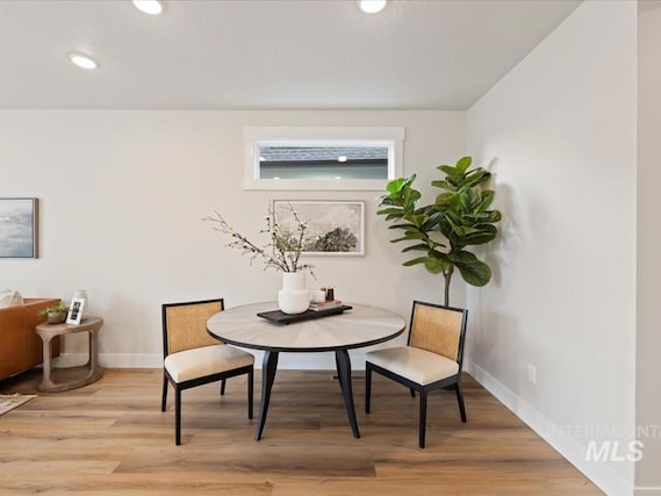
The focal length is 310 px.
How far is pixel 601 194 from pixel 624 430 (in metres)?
1.15

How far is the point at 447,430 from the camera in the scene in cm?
213

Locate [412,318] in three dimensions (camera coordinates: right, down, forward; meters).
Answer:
(0.65, 0.57, 2.52)

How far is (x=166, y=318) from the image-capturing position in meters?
2.23

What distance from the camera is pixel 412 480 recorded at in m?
1.68

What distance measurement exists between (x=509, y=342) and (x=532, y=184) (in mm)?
1195

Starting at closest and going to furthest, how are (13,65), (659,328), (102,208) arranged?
1. (659,328)
2. (13,65)
3. (102,208)

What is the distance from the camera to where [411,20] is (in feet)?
6.15

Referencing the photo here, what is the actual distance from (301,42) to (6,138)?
3177mm

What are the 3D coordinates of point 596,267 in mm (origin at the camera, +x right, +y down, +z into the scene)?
(1392, 104, 1697)

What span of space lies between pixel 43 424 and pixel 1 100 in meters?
2.90

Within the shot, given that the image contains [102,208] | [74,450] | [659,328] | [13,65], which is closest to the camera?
[659,328]

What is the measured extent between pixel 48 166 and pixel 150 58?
1.80 metres

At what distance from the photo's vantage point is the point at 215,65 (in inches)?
90.4

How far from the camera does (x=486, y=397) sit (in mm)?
2581

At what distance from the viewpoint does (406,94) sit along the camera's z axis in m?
2.79

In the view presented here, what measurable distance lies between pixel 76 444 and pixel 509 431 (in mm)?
2793

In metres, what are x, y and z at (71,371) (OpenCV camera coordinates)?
(-2.56, 1.21, 2.96)

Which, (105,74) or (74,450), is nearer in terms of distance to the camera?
(74,450)

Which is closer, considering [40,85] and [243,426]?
[243,426]

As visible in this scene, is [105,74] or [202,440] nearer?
[202,440]

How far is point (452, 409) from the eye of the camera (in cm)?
239

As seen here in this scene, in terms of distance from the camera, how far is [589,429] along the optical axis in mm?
1751
